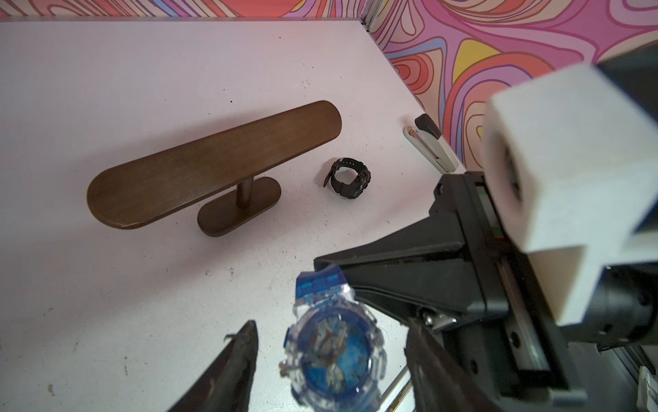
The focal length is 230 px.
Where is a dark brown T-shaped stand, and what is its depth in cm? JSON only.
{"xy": [213, 164], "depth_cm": 20.5}
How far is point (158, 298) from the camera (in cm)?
27.7
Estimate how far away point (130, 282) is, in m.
0.273
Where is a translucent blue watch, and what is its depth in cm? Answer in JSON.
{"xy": [332, 351], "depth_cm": 9.1}
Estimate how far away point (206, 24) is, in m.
0.474
